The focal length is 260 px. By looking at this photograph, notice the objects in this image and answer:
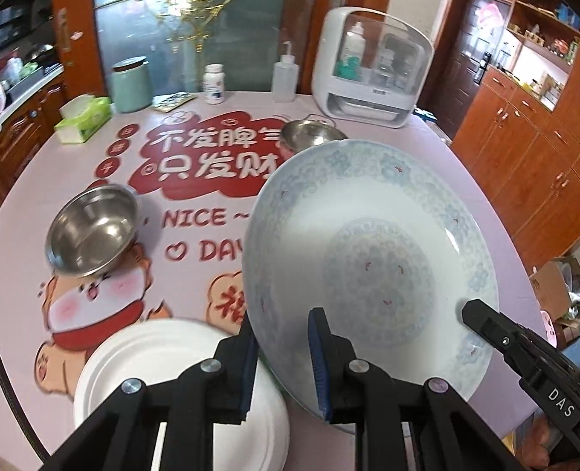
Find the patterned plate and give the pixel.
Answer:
[372, 260]

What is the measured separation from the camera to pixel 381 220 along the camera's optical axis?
0.169m

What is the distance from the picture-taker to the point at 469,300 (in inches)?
5.67

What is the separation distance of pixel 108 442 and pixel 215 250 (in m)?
0.296

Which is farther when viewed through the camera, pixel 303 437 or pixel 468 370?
pixel 303 437

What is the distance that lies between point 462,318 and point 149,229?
375 mm

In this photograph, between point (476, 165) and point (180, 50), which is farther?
point (476, 165)

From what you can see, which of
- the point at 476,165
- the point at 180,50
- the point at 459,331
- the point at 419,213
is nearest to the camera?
the point at 459,331

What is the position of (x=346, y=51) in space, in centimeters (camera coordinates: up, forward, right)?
(41.8, 47.9, 13.0)

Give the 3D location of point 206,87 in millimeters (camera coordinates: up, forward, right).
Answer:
(367, 548, -200)

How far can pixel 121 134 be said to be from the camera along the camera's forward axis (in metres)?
0.473

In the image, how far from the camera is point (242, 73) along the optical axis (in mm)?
646

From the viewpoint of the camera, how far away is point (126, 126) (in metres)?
0.494

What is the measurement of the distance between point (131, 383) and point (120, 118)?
27.34 inches

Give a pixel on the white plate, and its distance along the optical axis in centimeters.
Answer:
[143,356], 22.0 centimeters

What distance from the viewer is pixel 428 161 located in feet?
1.847

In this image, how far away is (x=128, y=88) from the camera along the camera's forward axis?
489 millimetres

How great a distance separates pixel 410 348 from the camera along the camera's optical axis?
0.456 ft

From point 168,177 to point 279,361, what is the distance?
39.2 cm
